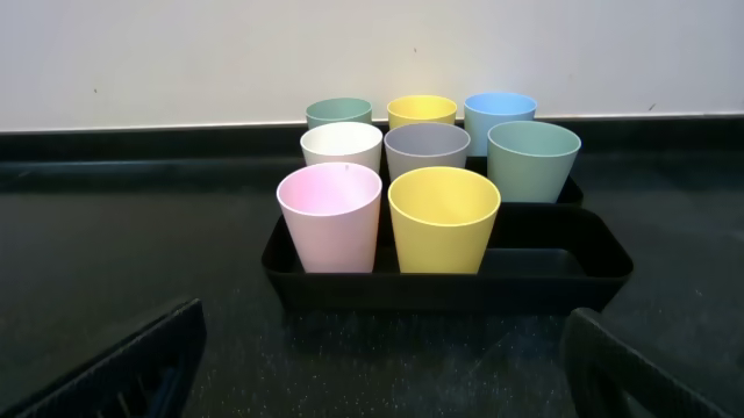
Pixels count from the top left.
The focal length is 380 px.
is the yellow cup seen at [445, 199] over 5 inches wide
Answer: no
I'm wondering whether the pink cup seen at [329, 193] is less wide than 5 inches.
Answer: yes
